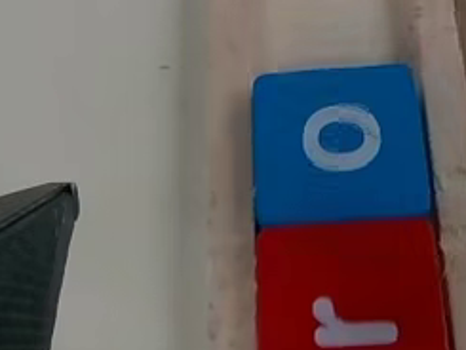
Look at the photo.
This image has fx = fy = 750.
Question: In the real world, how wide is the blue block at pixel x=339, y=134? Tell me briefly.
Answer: Best guess: 0.034 m.

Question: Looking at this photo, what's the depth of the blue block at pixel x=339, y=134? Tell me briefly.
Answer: About 0.148 m.

